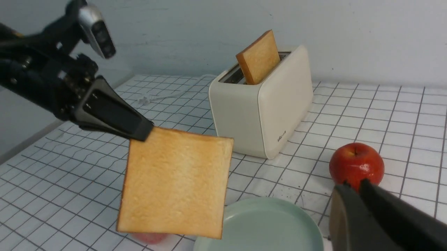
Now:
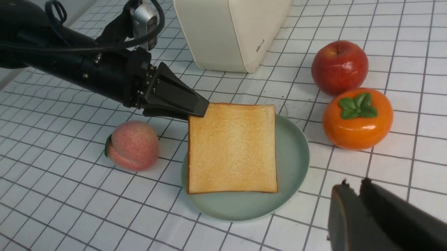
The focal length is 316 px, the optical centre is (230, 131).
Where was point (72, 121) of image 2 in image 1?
[92, 183]
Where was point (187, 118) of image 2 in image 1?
moved
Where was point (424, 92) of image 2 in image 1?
[439, 201]
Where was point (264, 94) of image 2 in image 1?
[282, 181]
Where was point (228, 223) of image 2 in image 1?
out of view
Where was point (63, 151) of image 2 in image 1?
[78, 212]
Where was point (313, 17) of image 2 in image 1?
[332, 115]
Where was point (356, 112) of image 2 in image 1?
hidden
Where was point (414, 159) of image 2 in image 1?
out of view
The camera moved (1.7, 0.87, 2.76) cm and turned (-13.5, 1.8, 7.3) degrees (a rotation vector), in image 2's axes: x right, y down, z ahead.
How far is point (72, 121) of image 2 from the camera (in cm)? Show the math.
In image 1: (92, 183)
Lens distortion: small
Corrected for the turn = (92, 183) rotated by (13.5, -1.8, -7.3) degrees = (86, 126)
Parallax in x = 86 − 72 = 14 px
Pixels from centre = 86 − 230 = -144 px
Depth = (focal length × move right − pixels from centre × move ahead) / parallax = (316 × 1.7 − (-144) × 2.76) / 14 = (537.2 − (-397.44)) / 14 = 934.64 / 14 = 66.8 cm
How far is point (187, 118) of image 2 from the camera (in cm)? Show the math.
In image 1: it moved, so can't triangulate
Depth ≈ 42.2 cm
